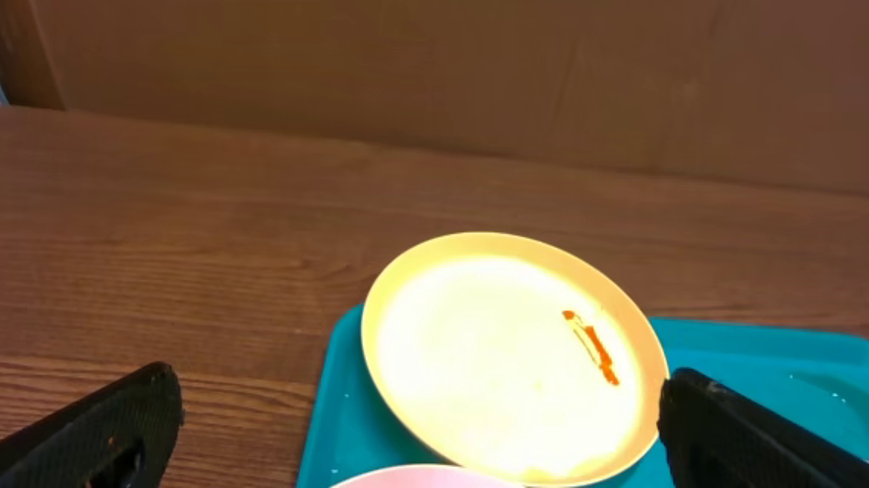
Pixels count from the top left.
gripper tip distance to the turquoise tray at pixel (x=825, y=378) - 380mm
